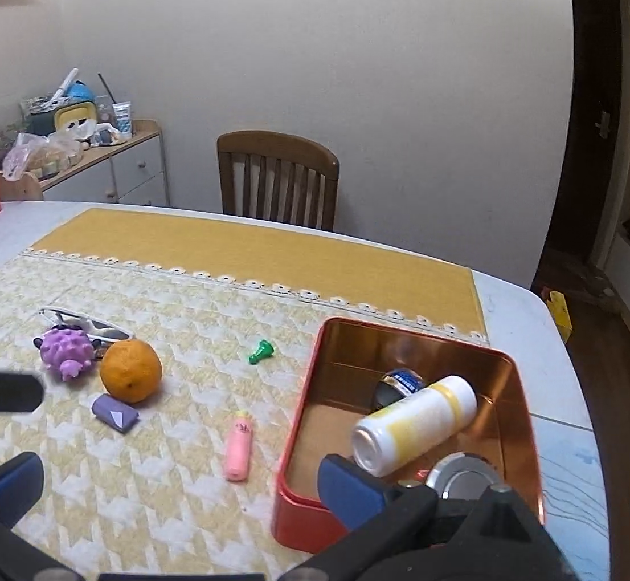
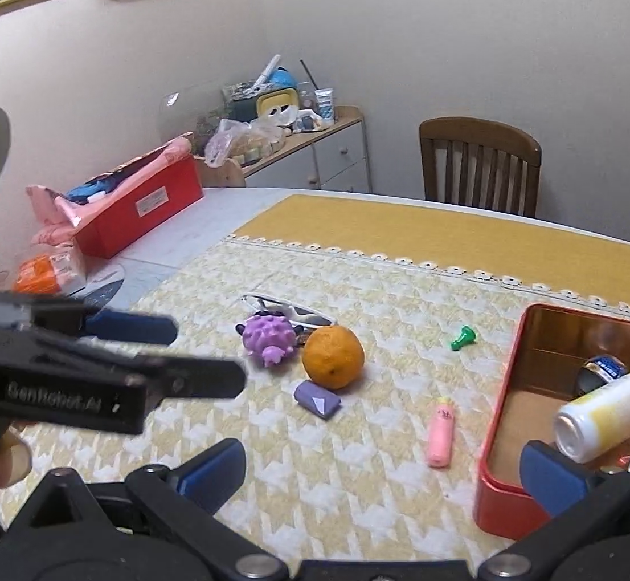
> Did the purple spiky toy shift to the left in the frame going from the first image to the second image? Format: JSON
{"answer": "no"}
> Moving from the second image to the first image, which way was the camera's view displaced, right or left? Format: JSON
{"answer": "right"}
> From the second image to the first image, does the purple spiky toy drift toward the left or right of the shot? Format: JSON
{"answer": "left"}
